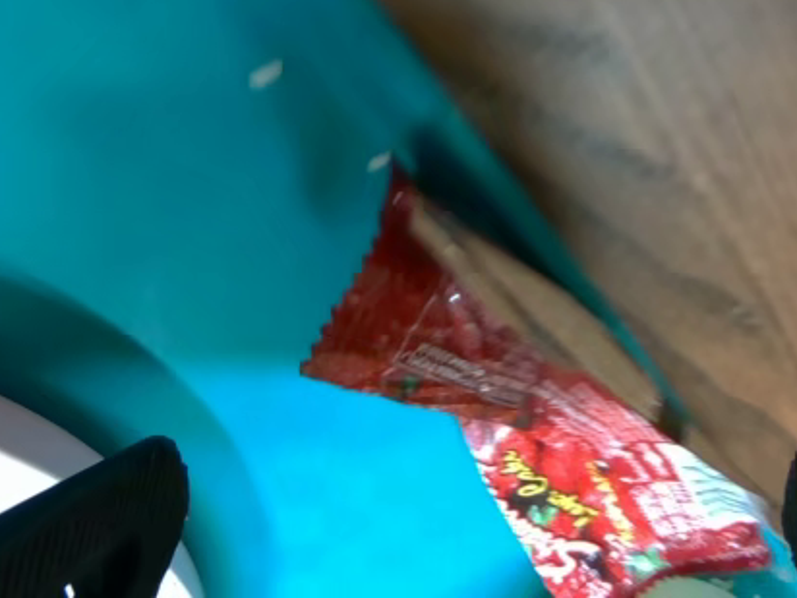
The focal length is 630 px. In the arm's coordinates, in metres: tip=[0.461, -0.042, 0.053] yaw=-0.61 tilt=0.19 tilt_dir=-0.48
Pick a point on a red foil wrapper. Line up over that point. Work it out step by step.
Red foil wrapper: pixel (445, 357)
Where the gripper would land: (454, 359)
Offset right in the image: about -0.001 m
Offset up in the image: about 0.000 m
Image right, in the arm's axes = (cos(yaw), sin(yaw)) = (cos(-0.61), sin(-0.61)) = (0.820, -0.573)
Image up, in the arm's axes = (-sin(yaw), cos(yaw)) = (0.573, 0.820)
Move = offset right * image right + offset up * image up = -0.001 * (0.820, -0.573) + 0.000 * (0.573, 0.820) = (-0.001, 0.001) m
Goal = tip + move = (0.461, -0.042) + (-0.001, 0.001) = (0.460, -0.041) m
Length of the move = sqrt((-0.001)^2 + 0.001^2) = 0.001 m
Lined up already (within 0.02 m)? 0.001 < 0.02, so yes
